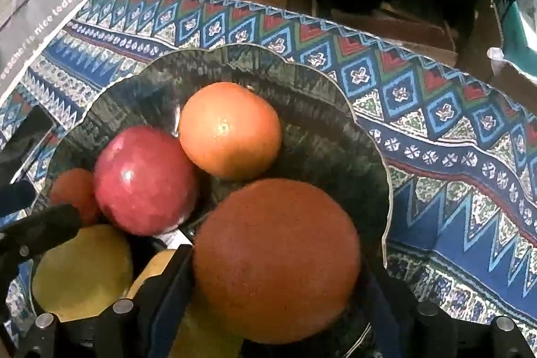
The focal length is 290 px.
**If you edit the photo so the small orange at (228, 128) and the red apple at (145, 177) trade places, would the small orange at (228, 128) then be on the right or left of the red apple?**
left

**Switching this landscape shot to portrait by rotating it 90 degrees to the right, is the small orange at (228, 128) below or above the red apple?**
below

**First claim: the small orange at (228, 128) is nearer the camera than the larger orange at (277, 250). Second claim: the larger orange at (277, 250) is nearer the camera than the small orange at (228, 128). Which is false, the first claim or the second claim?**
the first claim

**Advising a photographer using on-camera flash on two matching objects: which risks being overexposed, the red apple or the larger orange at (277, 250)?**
the larger orange

